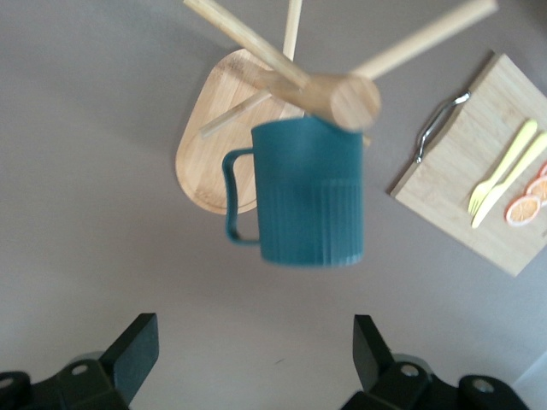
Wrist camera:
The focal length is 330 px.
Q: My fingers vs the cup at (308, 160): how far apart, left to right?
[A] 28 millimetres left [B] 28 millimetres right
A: [B]
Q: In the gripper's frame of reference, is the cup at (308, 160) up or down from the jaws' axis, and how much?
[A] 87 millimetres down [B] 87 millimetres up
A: [B]
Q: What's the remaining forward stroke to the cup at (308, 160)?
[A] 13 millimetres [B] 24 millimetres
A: [B]
